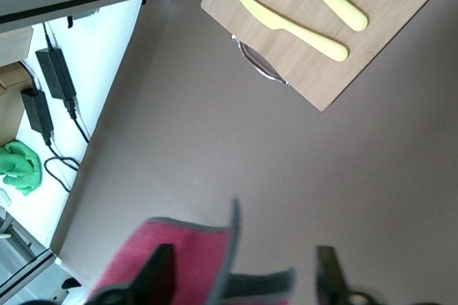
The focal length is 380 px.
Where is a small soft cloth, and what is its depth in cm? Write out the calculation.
Location: (14, 161)
Edges: (0, 147), (37, 187)
Size in pixels = √((37 - 0)² + (187 - 147)²) = 54 px
Actual size ≈ 14.5 cm
Depth = focal length × actual size / size in pixels = 380 × 14.5 / 54 = 102.0 cm
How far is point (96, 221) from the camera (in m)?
1.03
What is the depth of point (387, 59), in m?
0.48
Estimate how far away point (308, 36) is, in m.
0.50
